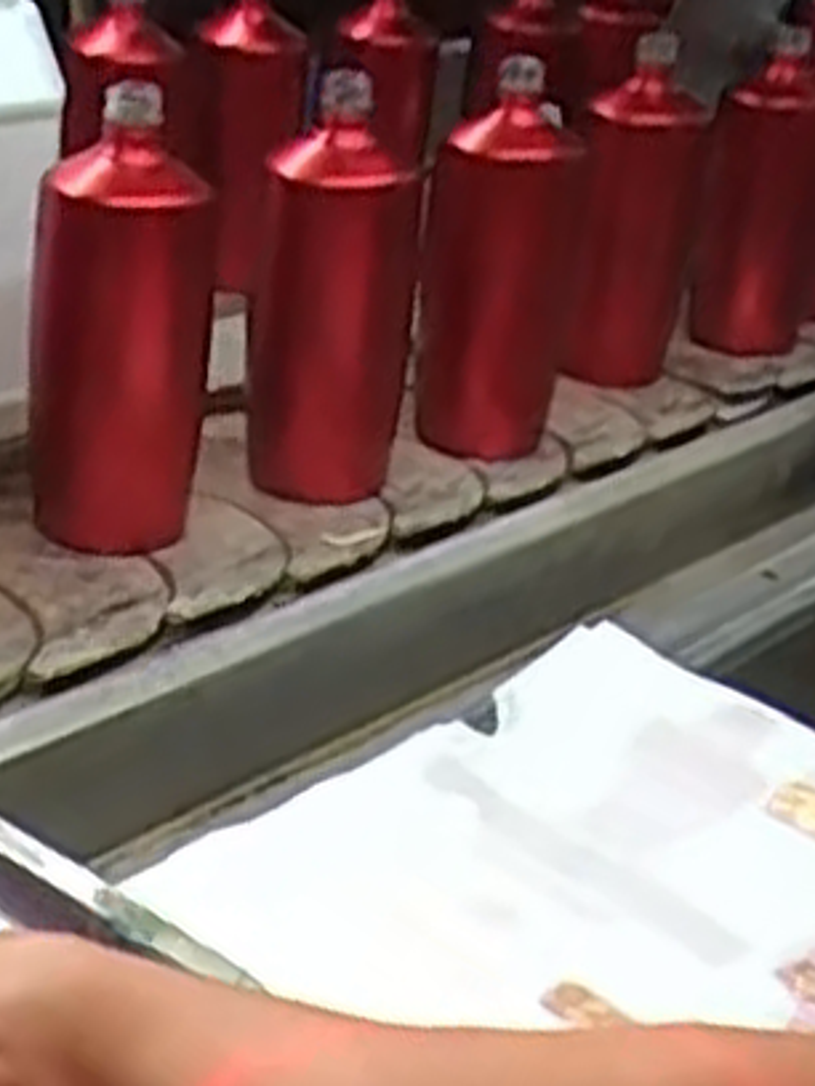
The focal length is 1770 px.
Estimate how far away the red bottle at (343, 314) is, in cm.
88.4
